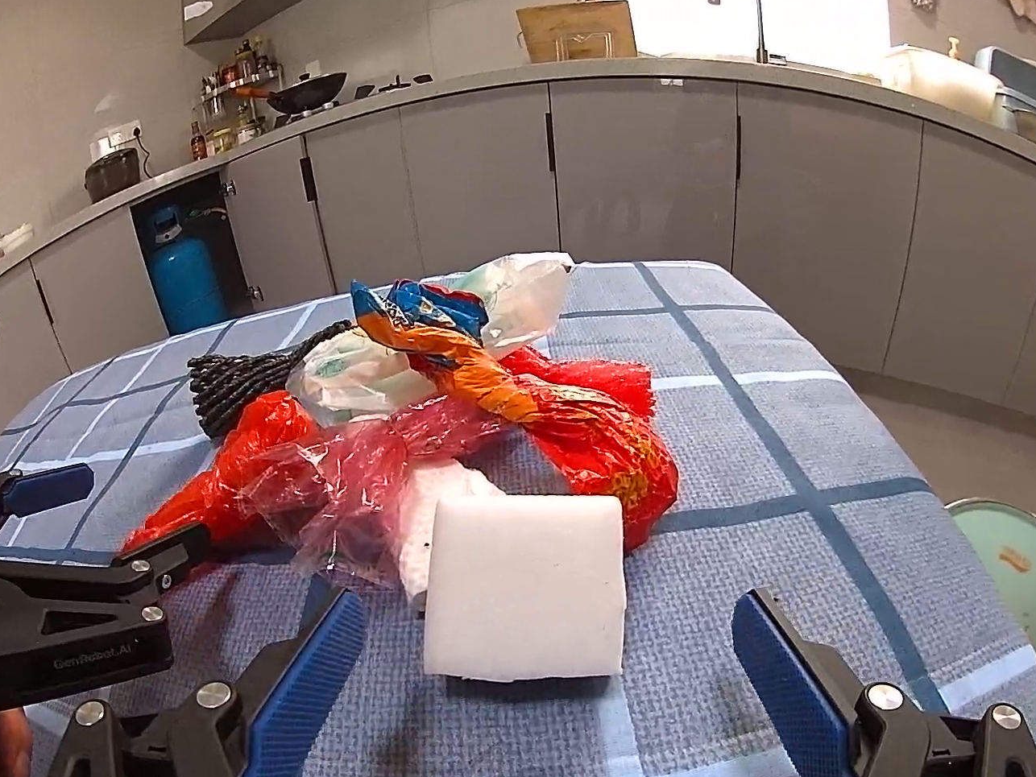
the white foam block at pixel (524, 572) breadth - 2.2 inches
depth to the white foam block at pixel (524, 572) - 5.4 inches
